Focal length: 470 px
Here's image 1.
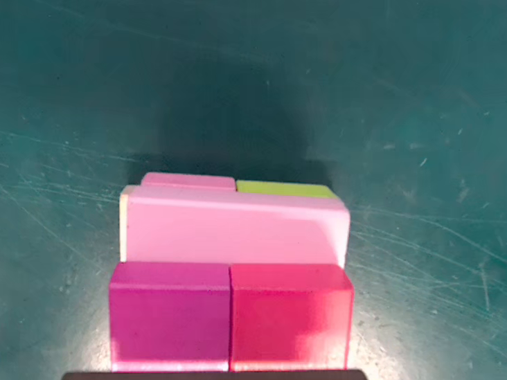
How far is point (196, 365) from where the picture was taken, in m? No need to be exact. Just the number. 0.12
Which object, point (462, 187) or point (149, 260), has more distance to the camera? point (462, 187)
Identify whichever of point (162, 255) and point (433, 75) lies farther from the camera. point (433, 75)
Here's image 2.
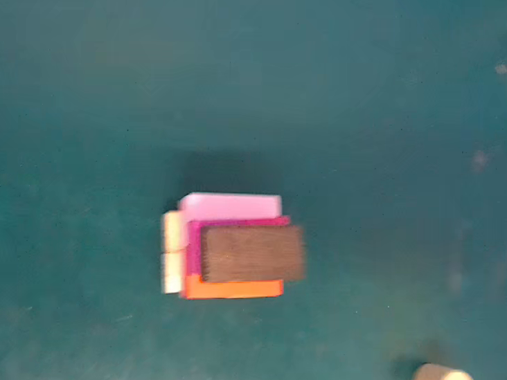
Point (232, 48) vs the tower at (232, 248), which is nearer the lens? tower at (232, 248)
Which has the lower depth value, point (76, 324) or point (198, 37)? point (76, 324)
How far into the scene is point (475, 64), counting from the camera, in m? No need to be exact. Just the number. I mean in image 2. 0.45
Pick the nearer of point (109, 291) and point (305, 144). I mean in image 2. point (109, 291)
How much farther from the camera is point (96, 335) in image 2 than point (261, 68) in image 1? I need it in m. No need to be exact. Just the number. 0.13
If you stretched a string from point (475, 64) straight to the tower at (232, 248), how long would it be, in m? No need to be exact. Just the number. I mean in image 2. 0.32
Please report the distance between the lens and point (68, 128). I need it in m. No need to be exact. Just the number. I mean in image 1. 0.16
